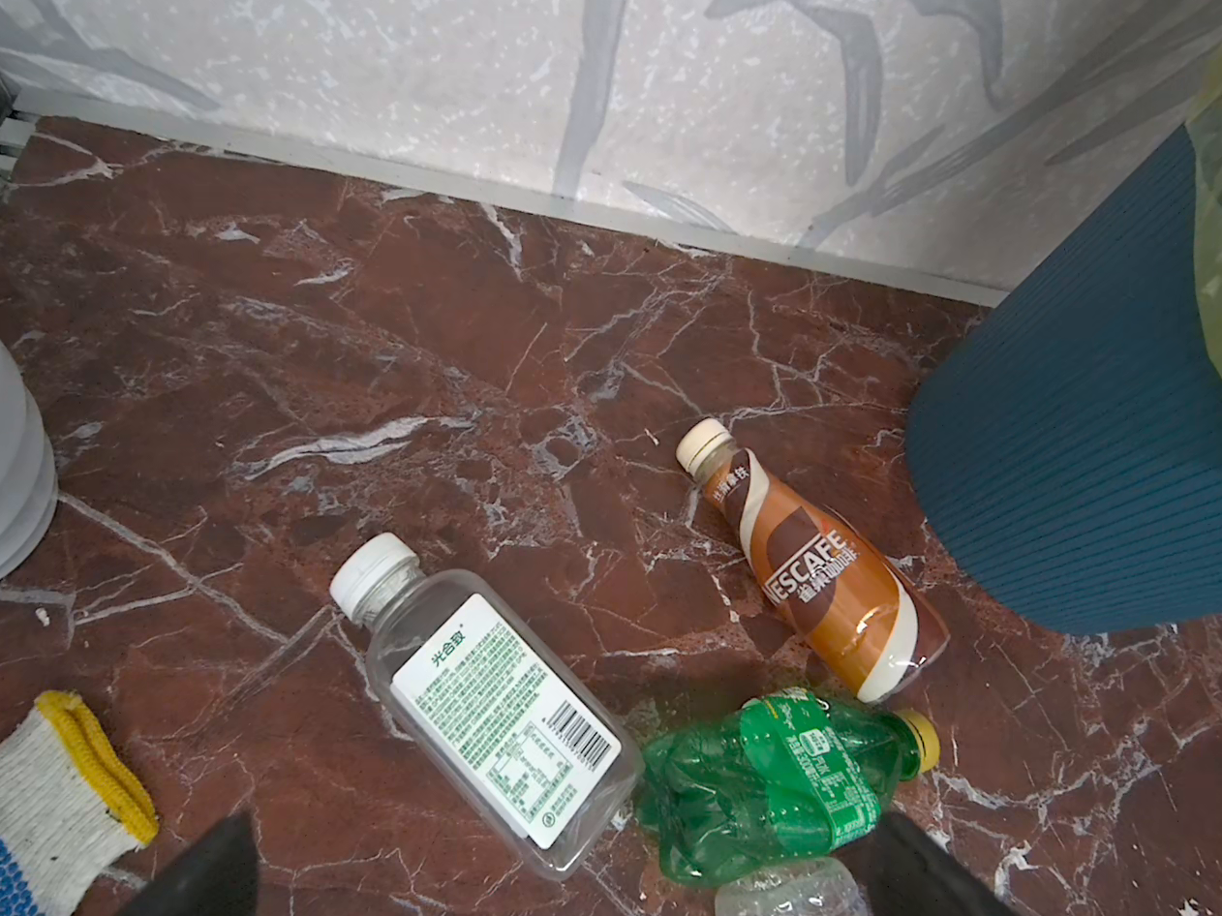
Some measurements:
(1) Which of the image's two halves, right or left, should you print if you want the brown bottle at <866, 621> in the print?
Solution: right
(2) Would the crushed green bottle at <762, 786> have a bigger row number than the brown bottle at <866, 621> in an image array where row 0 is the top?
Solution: yes
